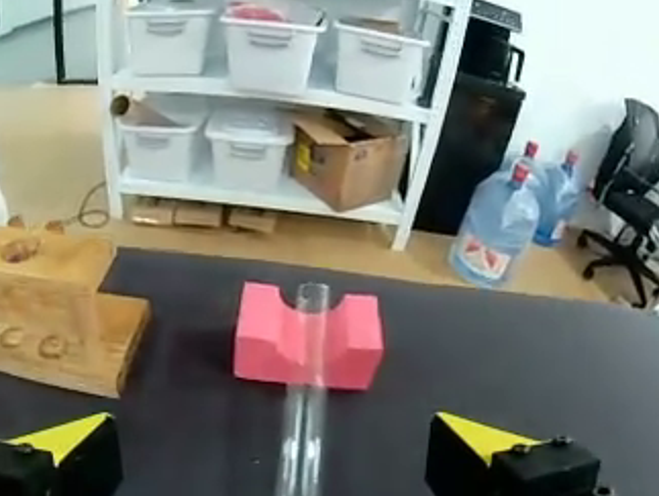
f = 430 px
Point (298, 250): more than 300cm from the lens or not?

no

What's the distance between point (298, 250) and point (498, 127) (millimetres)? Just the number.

918

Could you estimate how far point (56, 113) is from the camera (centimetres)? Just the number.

236.1

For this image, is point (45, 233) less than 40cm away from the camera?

yes

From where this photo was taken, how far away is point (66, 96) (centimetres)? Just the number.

259.7

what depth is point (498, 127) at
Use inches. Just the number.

61.2

